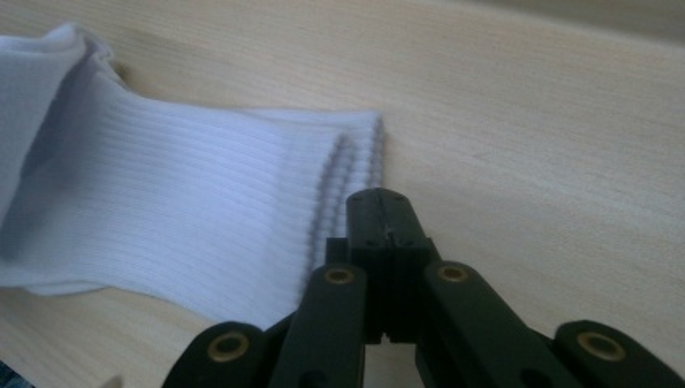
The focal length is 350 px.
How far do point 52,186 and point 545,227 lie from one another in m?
0.199

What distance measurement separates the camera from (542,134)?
0.115 metres

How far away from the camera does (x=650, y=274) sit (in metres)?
0.104

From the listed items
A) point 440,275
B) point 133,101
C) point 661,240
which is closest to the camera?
point 440,275

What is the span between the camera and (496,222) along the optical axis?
116 millimetres

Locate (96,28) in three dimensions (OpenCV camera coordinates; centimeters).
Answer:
(-11.7, -7.9, 16.6)

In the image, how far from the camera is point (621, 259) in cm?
10.6

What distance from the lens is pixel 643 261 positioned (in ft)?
0.343

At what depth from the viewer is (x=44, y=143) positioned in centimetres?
14.6

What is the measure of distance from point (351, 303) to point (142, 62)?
0.155 m

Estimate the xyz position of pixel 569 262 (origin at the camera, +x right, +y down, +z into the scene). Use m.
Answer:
(0.071, 0.022, 0.109)

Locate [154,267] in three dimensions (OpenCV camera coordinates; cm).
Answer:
(-6.4, 2.5, 11.9)

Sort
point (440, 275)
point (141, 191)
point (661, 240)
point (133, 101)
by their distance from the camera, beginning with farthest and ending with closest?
1. point (133, 101)
2. point (141, 191)
3. point (661, 240)
4. point (440, 275)

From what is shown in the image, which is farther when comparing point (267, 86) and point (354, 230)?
point (267, 86)

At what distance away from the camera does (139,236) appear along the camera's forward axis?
0.125 m

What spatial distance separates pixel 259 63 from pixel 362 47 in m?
0.043

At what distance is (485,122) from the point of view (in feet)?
0.393

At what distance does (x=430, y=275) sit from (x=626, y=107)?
0.094m

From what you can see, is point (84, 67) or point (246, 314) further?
point (84, 67)

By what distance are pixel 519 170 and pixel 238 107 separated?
108 millimetres

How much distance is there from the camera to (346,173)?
0.103 m

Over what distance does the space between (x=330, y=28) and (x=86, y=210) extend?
12.9 cm

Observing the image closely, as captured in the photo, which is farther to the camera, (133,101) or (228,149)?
(133,101)
